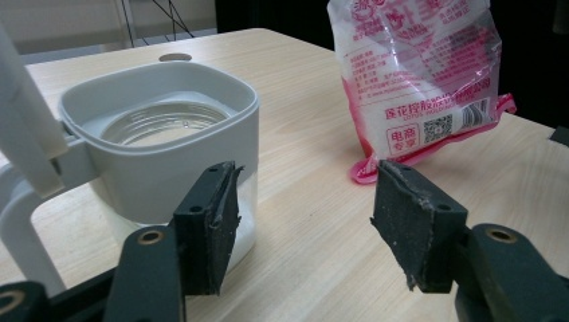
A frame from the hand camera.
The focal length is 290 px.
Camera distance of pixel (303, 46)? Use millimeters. 545 millimeters, roughly.
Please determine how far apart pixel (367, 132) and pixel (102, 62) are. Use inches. It comes to 15.2 inches.
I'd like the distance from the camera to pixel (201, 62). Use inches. I'd say 17.5 inches.
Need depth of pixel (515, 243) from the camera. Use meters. I'd say 0.063 meters.
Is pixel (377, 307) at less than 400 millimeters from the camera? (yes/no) yes
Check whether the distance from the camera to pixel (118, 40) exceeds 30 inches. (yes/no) yes
